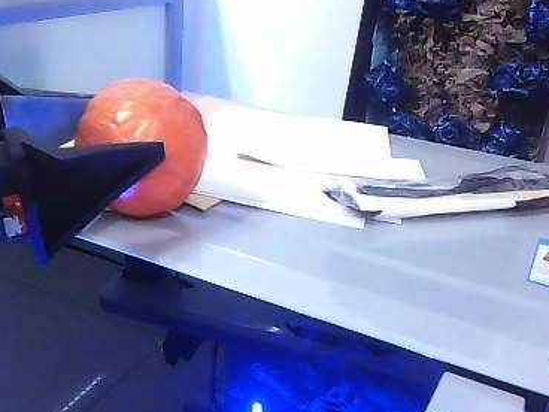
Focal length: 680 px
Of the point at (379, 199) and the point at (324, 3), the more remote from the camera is the point at (324, 3).
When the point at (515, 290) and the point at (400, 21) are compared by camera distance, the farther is the point at (400, 21).
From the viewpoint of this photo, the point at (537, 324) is 330 mm away.
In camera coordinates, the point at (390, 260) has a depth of 375 mm.
